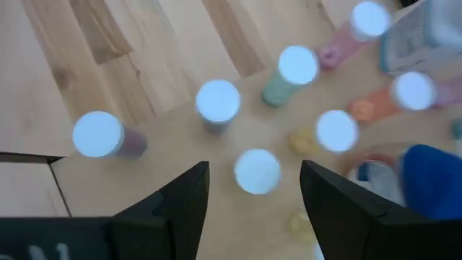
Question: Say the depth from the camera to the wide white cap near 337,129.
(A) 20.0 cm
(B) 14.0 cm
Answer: B

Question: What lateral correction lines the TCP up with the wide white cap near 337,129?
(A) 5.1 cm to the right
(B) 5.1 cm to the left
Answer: A

